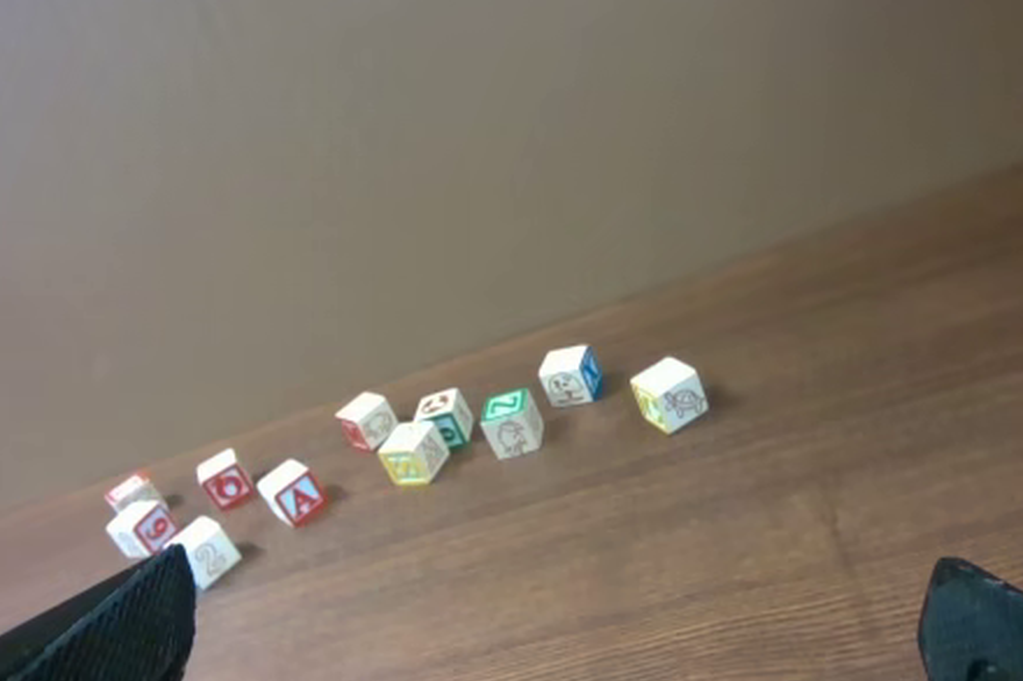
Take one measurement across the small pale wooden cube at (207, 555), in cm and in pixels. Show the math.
True span: about 3.7 cm
Opposite edges: (187, 528), (222, 574)
Span in pixels = sqrt((222 - 187)^2 + (574 - 528)^2) = 58 px
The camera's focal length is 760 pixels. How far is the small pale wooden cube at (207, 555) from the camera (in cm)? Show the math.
Depth = focal length * true span / span in pixels = 760 * 3.7 / 58 = 48.5 cm
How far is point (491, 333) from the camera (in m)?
0.655
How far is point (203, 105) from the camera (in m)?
0.566
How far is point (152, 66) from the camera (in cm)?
55.2
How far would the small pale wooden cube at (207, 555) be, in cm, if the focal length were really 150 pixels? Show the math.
Depth = focal length * true span / span in pixels = 150 * 3.7 / 58 = 9.6 cm
